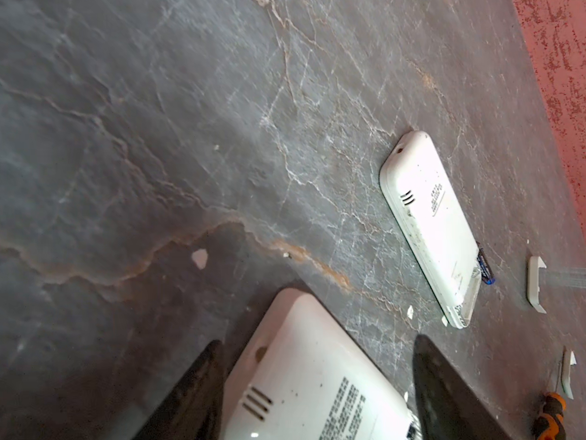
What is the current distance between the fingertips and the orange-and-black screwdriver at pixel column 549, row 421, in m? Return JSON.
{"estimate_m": 0.394}
